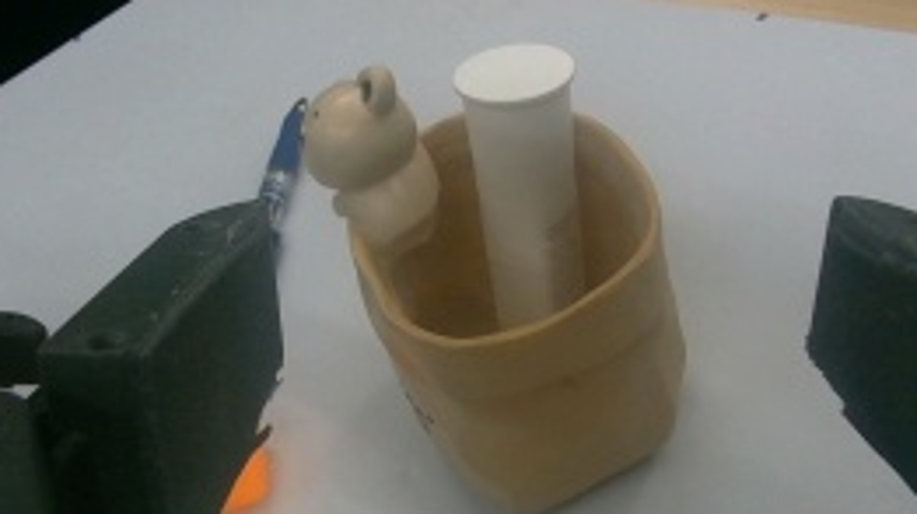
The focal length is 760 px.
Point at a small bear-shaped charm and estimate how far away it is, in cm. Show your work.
Position in the image: (365, 159)
Endpoints: (333, 88), (412, 247)
Apparent size = √((412 - 333)² + (247 - 88)²) = 178 px
Physical size ≈ 3.9 cm
Depth = focal length · physical size / apparent size = 760 · 3.9 / 178 = 16.7 cm
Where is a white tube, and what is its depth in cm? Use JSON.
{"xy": [512, 85], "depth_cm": 16.1}
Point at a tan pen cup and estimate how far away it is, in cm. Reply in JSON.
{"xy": [540, 400], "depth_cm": 15.6}
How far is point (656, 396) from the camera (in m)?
0.178
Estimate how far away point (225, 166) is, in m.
0.344
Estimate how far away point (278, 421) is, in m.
0.235
